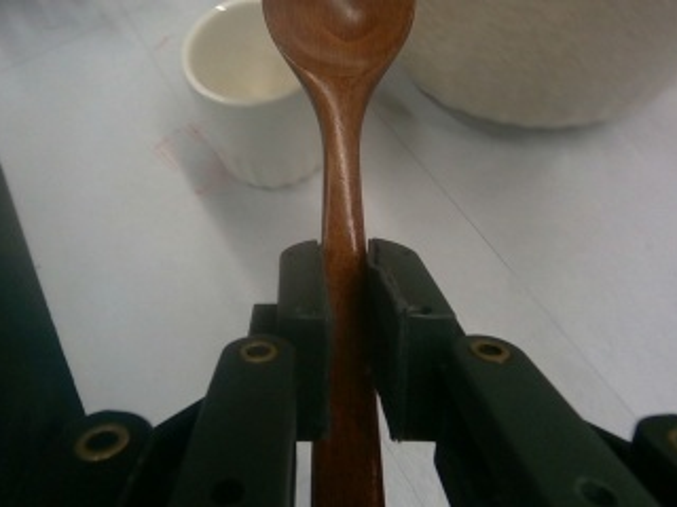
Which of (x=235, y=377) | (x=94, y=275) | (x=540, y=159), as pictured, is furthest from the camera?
(x=540, y=159)

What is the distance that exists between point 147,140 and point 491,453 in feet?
0.830

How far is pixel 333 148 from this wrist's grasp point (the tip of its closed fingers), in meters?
0.031

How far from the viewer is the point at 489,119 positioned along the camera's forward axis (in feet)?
0.769

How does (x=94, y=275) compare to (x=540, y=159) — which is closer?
(x=94, y=275)

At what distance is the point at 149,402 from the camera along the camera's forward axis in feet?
0.653

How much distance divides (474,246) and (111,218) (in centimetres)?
18.7

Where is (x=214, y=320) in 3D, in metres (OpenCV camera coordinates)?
(-0.059, 0.031, 0.213)

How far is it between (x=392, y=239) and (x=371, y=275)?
0.139m

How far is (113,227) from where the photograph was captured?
23.4 cm

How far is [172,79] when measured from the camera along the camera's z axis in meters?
0.274

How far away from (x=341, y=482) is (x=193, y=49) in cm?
18.0

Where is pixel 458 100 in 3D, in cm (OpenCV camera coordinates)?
(5.8, -7.5, 22.9)

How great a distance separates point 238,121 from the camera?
18.7 centimetres

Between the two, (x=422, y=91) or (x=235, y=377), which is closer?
(x=235, y=377)

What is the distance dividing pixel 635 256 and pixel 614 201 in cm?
2.9

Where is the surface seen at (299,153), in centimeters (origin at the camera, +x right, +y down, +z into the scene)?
(-1.9, -4.7, 21.5)

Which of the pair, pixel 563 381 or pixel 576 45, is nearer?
pixel 576 45

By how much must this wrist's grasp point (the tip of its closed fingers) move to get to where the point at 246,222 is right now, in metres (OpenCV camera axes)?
(-0.047, -0.022, 0.120)

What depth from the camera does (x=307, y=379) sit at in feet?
0.243

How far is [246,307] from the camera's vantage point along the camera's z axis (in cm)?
21.6

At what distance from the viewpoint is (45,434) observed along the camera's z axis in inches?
10.74

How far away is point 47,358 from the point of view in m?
0.293

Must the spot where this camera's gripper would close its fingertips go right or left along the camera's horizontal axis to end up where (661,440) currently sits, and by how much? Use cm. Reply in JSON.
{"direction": "right", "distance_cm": 3.9}

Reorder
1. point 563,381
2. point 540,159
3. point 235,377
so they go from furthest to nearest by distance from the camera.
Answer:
1. point 540,159
2. point 563,381
3. point 235,377

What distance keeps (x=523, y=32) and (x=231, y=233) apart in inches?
6.05

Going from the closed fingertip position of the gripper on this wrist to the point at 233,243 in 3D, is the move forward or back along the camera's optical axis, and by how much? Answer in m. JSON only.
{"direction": "forward", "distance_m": 0.116}
